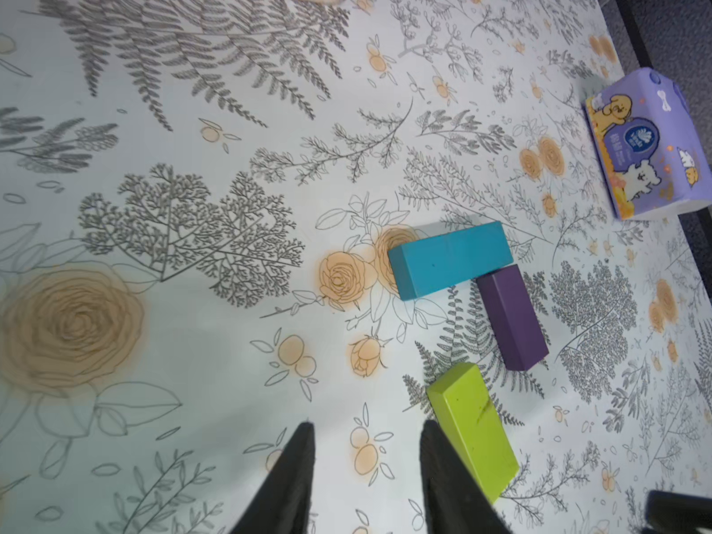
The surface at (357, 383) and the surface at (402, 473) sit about 4.8 centimetres from each other.
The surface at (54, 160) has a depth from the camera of 11.5 centimetres.
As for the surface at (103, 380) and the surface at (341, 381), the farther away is the surface at (341, 381).
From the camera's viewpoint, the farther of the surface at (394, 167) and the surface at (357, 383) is the surface at (394, 167).
